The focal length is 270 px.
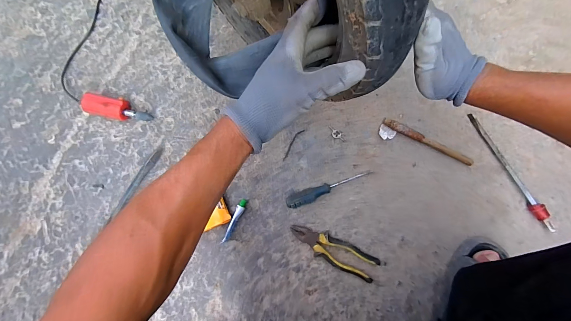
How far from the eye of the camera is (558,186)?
1.784ft

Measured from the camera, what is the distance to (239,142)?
266mm

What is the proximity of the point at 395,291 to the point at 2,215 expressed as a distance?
2.894 feet

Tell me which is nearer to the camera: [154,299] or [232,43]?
[154,299]

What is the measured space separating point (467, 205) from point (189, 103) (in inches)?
24.93

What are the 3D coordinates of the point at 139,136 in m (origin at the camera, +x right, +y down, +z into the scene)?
(-0.330, -0.054, 0.609)

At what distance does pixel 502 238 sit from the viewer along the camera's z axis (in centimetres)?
54.6

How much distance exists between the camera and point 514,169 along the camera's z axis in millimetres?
553

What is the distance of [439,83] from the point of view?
0.305 meters

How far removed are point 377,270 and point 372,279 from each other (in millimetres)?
22

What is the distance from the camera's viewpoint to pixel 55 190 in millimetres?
619

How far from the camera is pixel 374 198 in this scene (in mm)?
570

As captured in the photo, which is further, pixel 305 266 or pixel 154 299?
pixel 305 266

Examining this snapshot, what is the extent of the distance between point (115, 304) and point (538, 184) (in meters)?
0.731

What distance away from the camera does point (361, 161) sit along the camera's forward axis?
1.883 feet

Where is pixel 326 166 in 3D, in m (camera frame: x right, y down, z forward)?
(0.088, 0.012, 0.578)

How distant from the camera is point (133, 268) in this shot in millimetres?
217

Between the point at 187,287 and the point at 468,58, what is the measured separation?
633 mm

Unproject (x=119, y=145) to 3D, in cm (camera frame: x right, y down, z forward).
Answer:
(-37.4, -3.3, 61.0)

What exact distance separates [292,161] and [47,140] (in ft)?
1.848

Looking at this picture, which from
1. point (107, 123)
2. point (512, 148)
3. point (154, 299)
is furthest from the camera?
point (107, 123)

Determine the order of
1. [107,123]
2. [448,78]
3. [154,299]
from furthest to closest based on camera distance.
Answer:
[107,123] > [448,78] > [154,299]

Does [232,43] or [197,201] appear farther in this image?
[232,43]
